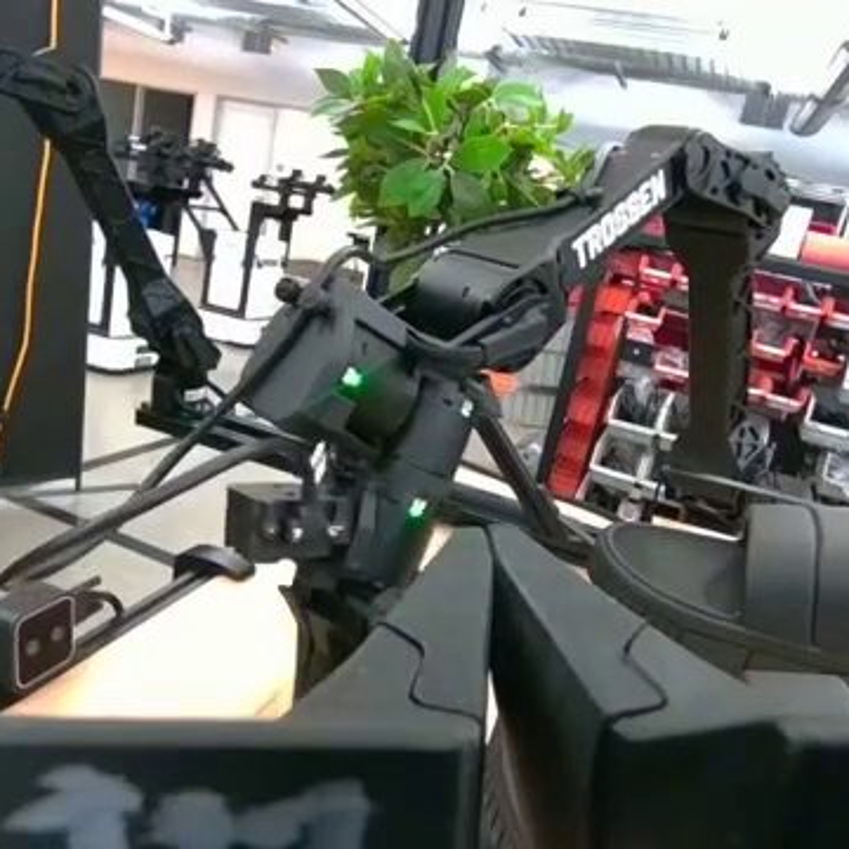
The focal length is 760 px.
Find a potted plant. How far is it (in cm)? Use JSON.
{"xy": [456, 156], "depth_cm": 53.7}
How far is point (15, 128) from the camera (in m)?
1.85
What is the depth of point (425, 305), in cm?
41.1
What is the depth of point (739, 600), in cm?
29.3
